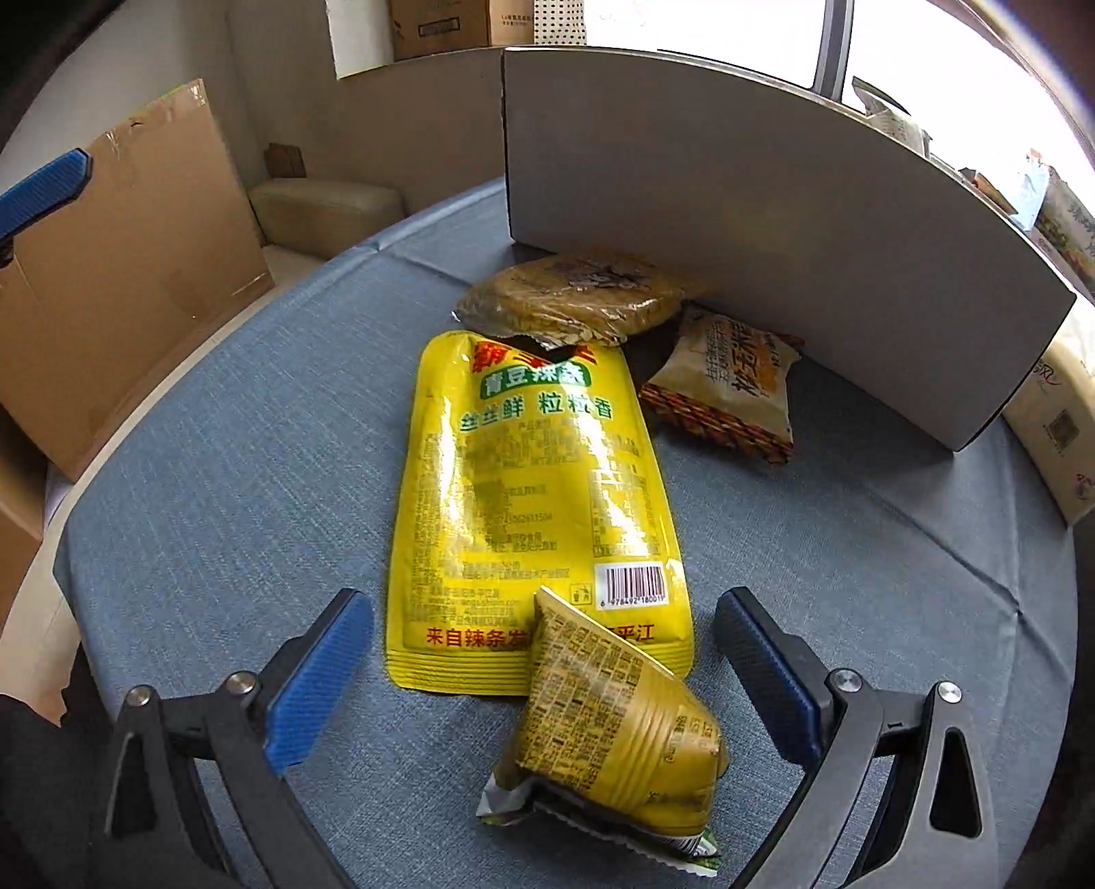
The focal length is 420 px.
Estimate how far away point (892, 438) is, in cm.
14.7
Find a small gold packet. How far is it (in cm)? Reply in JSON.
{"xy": [616, 732], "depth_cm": 6.9}
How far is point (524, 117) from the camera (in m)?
0.15
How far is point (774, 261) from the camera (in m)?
0.15
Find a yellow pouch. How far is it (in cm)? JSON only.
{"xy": [534, 507], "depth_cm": 11.5}
